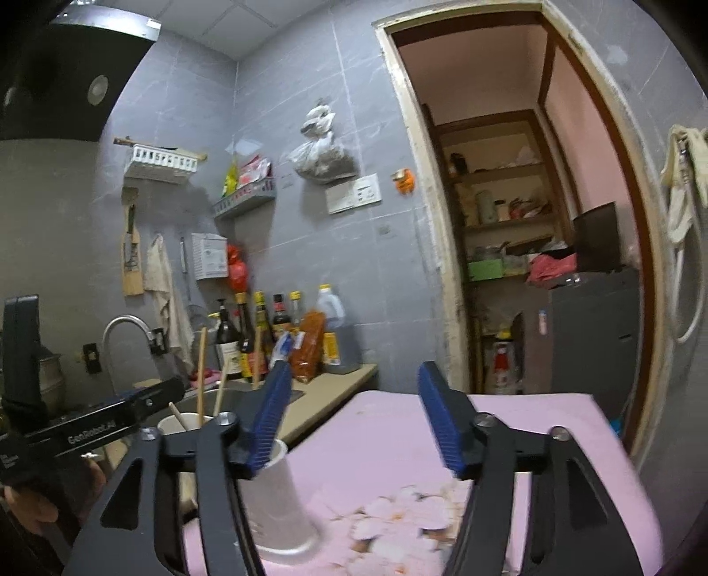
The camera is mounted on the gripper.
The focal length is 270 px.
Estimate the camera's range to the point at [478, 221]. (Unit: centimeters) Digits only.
174.1
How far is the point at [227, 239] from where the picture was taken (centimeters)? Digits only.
89.3
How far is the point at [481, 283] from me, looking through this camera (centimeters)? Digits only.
176.2
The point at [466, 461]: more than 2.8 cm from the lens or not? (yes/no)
Yes.
